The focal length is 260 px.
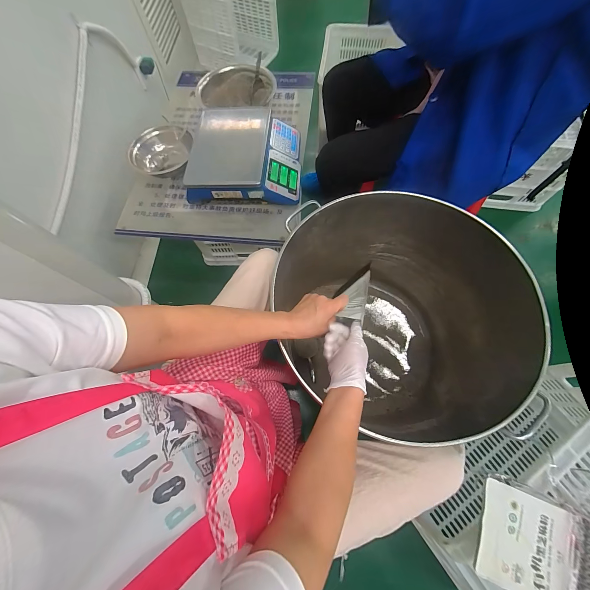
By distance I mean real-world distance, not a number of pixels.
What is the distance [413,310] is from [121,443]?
98.4cm

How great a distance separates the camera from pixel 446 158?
0.660m

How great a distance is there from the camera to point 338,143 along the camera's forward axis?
28.30 inches

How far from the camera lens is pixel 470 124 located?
618 mm

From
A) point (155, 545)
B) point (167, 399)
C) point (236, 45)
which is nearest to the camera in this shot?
point (155, 545)

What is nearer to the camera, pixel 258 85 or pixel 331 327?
pixel 331 327

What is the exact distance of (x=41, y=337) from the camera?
0.730 feet

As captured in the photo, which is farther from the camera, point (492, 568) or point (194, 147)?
point (194, 147)

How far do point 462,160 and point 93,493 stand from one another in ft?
2.847

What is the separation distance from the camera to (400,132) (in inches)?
26.25

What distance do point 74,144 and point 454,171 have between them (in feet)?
3.651

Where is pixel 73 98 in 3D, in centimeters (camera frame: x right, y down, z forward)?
(-65.4, -58.0, 77.3)

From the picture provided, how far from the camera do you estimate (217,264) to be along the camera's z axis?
1128 millimetres

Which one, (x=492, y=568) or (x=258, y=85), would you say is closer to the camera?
(x=492, y=568)

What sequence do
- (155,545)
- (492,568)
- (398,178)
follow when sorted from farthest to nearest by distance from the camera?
(398,178) > (492,568) > (155,545)

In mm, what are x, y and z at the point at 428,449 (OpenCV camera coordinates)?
(232, 268, 452)

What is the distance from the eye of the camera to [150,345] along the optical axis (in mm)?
338

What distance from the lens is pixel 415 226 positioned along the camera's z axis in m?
0.655

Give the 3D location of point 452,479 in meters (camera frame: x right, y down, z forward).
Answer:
(0.255, 0.300, 0.423)

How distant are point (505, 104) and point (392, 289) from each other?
60.2 centimetres

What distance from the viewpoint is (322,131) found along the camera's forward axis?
120.3 cm

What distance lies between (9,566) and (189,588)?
10.4 centimetres

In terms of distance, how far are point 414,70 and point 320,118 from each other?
544mm
